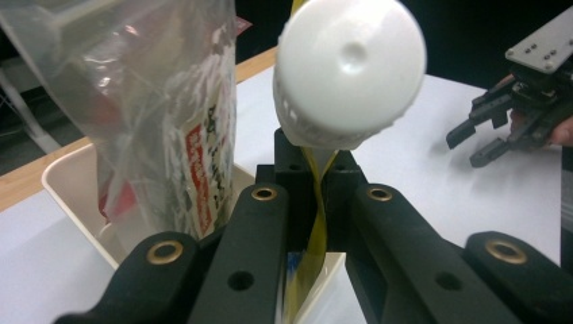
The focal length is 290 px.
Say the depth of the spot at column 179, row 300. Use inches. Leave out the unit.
2.1
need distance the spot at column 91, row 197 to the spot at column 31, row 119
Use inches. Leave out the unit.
60.0
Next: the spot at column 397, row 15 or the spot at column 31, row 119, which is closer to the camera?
spot at column 397, row 15
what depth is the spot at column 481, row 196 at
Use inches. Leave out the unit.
14.1
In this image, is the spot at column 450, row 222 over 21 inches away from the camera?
No
